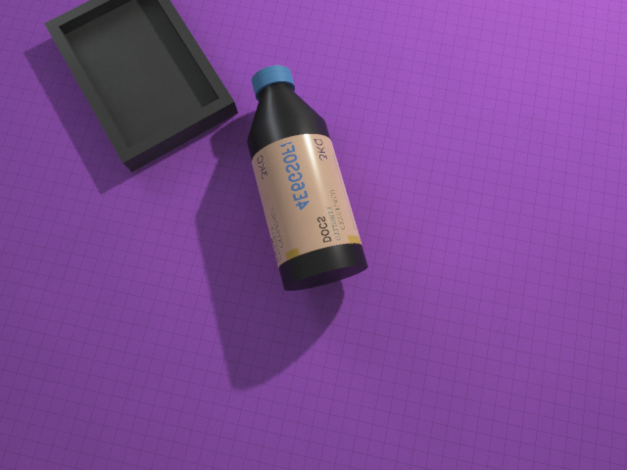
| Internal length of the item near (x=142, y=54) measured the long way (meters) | 0.121 |
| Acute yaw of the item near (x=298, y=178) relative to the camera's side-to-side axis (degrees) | 75 |
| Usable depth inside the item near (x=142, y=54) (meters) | 0.011 |
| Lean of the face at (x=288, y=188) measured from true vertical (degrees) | 71 |
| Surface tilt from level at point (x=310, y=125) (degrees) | 32 |
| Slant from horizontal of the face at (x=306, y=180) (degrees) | 5 |
